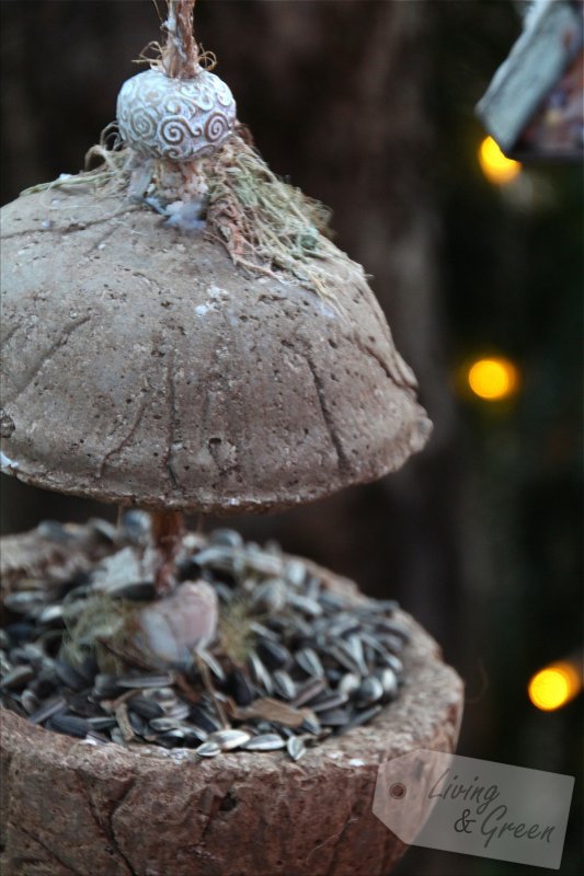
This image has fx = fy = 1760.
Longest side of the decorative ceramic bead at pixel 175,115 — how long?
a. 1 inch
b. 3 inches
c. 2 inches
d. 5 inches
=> a.
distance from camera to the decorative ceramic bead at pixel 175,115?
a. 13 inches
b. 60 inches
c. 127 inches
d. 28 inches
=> a.
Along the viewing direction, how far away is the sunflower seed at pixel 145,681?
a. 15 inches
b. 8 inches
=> a.
